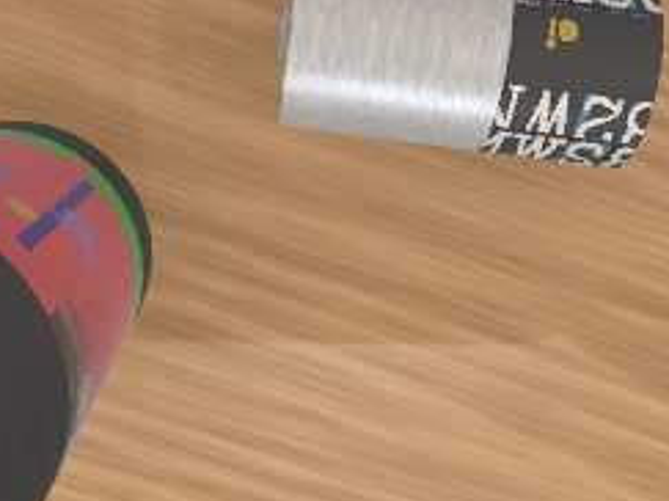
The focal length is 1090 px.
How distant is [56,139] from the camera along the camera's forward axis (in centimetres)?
19.8

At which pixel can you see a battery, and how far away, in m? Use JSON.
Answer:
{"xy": [469, 53], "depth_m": 0.177}

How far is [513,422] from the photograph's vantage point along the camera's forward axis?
0.743 ft

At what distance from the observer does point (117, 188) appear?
0.656 ft

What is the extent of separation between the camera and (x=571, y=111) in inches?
7.11

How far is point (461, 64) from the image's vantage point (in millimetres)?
177

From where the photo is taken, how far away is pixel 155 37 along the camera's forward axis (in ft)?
0.677

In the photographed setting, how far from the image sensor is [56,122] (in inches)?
8.23
